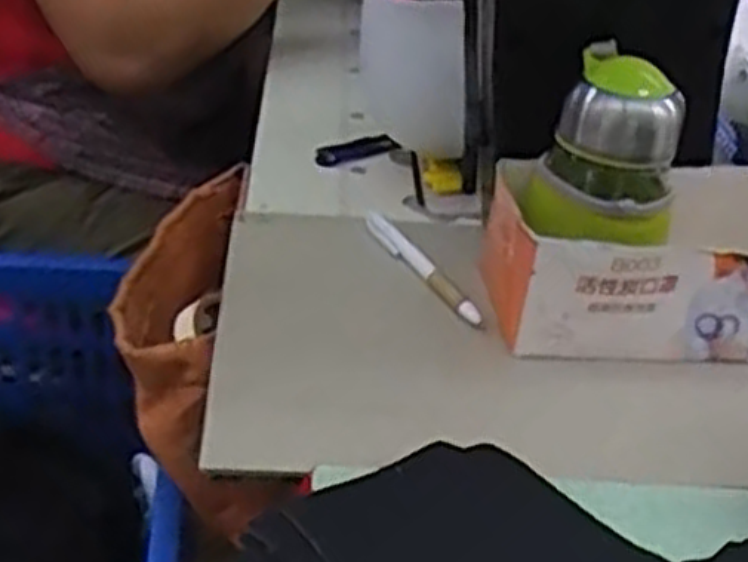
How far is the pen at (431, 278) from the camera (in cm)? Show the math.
Opposite edges: (366, 216), (483, 325)
Physical span across the line of sight ~ 9.6 cm
Span in the image = sqrt((483 - 366)**2 + (325 - 216)**2) = 160 px
Focal length ~ 1070 px
Depth = focal length * physical span / span in the image = 1070 * 9.6 / 160 = 64.2 cm
